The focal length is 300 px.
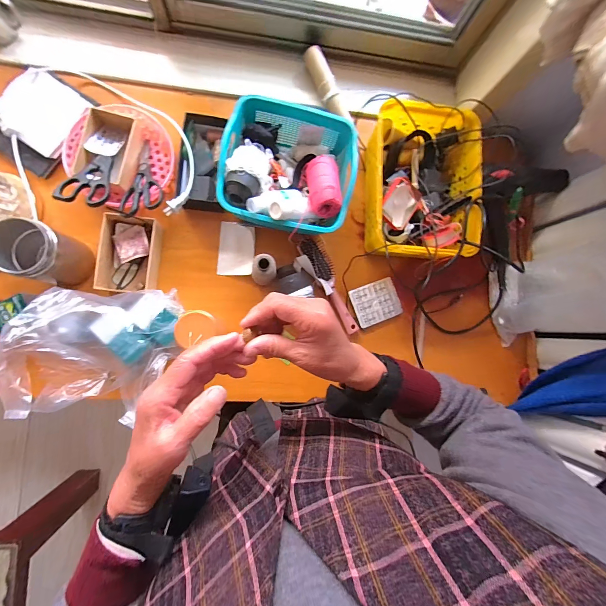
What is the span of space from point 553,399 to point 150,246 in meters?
0.871

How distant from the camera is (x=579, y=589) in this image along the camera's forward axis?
0.475 feet

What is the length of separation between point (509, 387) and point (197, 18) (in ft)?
3.441

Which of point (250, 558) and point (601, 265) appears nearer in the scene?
point (250, 558)

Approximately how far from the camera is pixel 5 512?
122.5cm

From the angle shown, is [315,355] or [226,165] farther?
[226,165]

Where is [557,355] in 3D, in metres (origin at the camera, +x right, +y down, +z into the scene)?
(0.548, 0.114, 0.640)

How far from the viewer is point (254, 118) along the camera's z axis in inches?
23.26

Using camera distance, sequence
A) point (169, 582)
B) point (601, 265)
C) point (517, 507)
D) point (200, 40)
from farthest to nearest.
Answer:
point (200, 40) → point (601, 265) → point (169, 582) → point (517, 507)

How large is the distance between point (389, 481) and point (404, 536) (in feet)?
0.158

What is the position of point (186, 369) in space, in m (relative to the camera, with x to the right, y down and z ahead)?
(-0.098, 0.056, 0.250)

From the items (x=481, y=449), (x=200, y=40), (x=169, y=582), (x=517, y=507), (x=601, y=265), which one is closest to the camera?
(x=517, y=507)

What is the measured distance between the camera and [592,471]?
0.563 metres

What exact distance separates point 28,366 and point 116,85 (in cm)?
58.3

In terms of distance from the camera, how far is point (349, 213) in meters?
0.677

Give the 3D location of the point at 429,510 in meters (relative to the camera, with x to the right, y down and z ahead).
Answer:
(0.088, 0.144, 0.207)

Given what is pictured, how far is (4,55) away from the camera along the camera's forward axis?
0.588 m

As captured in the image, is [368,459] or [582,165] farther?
[582,165]

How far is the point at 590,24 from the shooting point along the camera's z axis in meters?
0.402

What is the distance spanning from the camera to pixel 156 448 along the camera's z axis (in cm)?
23.0

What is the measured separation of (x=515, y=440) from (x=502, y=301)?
458 millimetres

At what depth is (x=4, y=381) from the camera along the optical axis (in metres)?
0.409

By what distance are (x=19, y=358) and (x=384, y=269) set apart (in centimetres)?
65.3
